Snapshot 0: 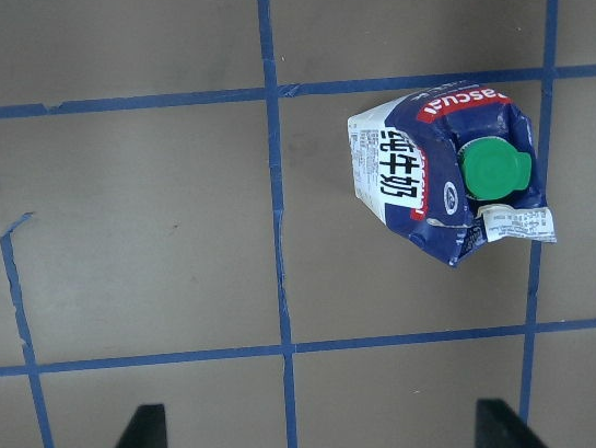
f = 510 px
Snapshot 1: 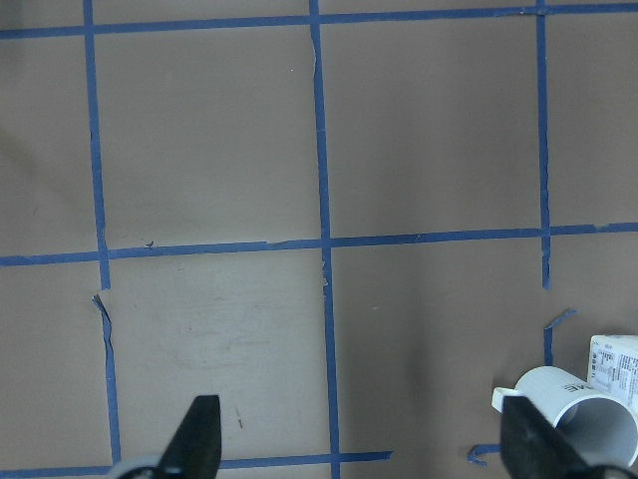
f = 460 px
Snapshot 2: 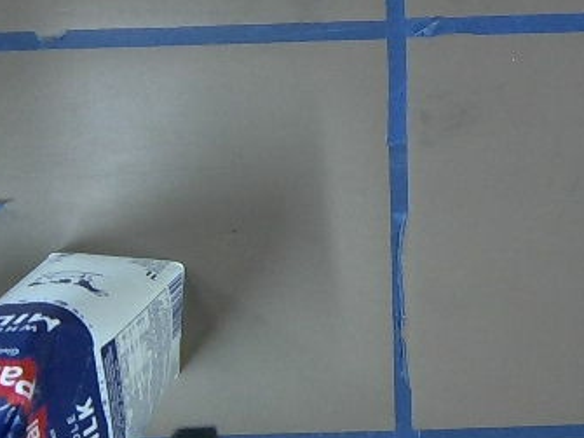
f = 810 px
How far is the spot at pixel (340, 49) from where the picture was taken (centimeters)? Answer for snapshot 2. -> 42.4 centimetres
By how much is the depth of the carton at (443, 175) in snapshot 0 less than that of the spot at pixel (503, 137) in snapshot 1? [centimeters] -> 22.2 centimetres
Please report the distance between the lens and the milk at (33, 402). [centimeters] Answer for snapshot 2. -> 32.1 centimetres
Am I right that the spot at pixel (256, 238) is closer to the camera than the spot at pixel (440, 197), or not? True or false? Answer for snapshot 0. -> False
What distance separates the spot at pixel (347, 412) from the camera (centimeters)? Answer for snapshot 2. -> 48.3 centimetres
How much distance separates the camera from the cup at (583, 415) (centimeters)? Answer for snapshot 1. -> 49.1 centimetres
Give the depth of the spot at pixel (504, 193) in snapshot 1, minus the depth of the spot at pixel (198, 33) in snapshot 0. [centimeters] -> 8.8 centimetres
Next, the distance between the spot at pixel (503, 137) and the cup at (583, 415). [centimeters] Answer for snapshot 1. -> 30.9 centimetres
